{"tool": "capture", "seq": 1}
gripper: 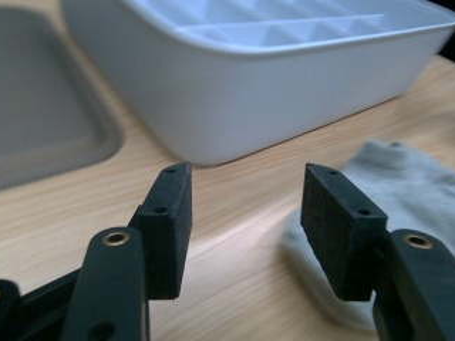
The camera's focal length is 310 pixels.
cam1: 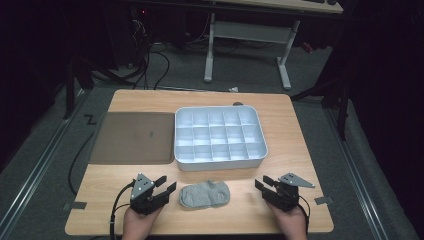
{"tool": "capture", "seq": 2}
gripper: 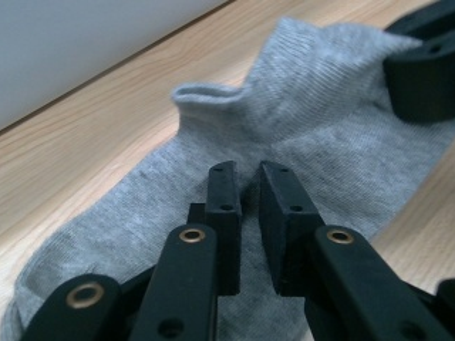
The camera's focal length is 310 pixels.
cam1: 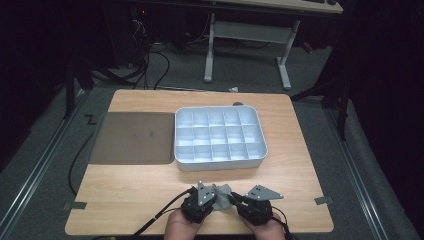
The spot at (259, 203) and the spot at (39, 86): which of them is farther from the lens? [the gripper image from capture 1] Of the two, the spot at (259, 203) and the spot at (39, 86), the farther is the spot at (39, 86).
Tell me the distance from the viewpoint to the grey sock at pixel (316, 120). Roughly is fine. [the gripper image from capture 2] The z-distance from the camera to the grey sock at pixel (316, 120) is 86 millimeters.
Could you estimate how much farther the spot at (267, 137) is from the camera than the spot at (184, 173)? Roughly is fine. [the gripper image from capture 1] Along the optical axis, the spot at (267, 137) is offset behind the spot at (184, 173) by 102 millimeters.
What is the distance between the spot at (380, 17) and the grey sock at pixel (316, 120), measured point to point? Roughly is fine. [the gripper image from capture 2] The direct distance between the spot at (380, 17) and the grey sock at pixel (316, 120) works out to 145 millimeters.
